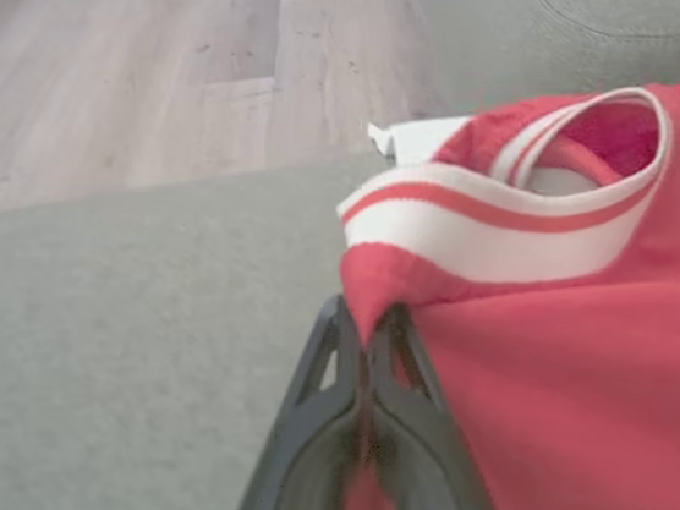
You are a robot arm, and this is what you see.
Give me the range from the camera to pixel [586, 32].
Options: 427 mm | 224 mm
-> 427 mm
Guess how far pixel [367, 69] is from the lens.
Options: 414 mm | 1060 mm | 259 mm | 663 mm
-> 1060 mm
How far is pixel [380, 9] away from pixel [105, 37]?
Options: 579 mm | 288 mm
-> 579 mm
